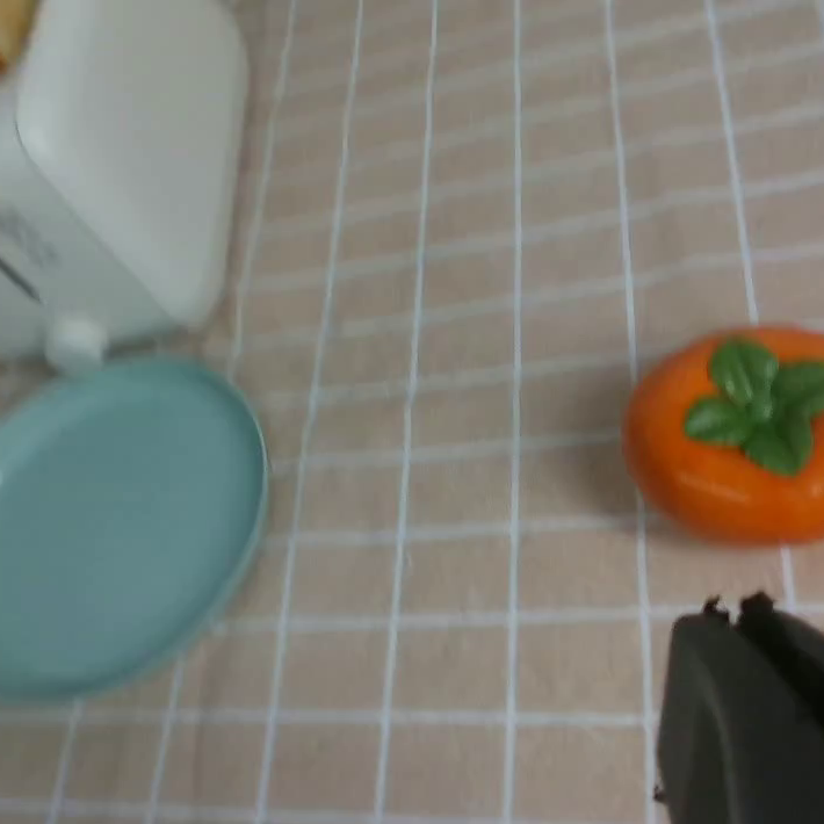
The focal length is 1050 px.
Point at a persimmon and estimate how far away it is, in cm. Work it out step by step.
Position in the image: (764, 434)
Edges: (767, 327), (767, 543)
Apparent size = 543 - 327 = 216 px
True size ≈ 7.3 cm
Distance from the camera = focal length × true size / apparent size = 1050 × 7.3 / 216 = 35.5 cm
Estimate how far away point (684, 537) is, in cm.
39.3
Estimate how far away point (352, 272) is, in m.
0.533
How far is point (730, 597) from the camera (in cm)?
37.6
